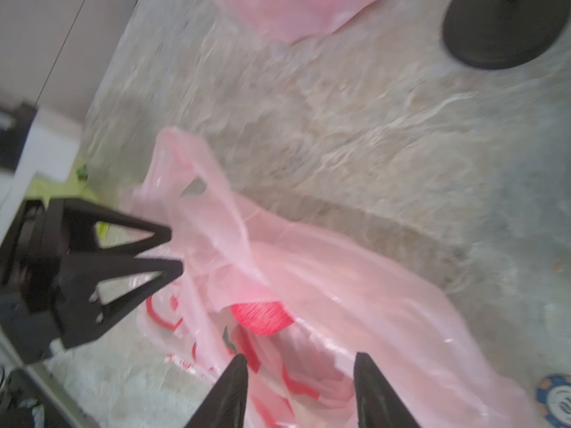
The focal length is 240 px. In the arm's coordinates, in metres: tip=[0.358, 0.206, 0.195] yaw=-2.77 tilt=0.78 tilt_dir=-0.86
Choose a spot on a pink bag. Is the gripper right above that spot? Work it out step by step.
Pink bag: pixel (304, 23)
Spot straight below the gripper: (355, 317)
Offset right in the picture ≈ -0.050 m
Offset up in the picture ≈ 0.373 m
Picture right, in the arm's axes = (cos(yaw), sin(yaw)) = (cos(-2.77), sin(-2.77)) = (-0.932, -0.363)
Picture up, in the arm's axes = (-sin(yaw), cos(yaw)) = (0.363, -0.932)
Move = offset right × picture right + offset up × picture up = -0.050 × (-0.932, -0.363) + 0.373 × (0.363, -0.932) = (0.182, -0.329) m
Target = tip + move = (0.358, 0.206) + (0.182, -0.329) = (0.540, -0.123) m
Length of the move = √(0.182² + (-0.329)²) = 0.376 m
Lined up (within 0.02 m)? 0.376 ≥ 0.02, so no
